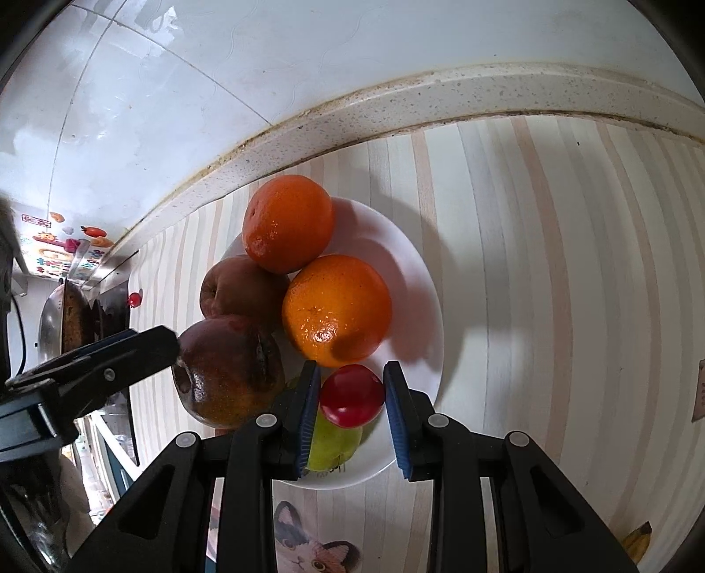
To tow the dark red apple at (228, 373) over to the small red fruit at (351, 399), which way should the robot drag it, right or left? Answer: right
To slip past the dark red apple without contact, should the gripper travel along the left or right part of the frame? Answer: right
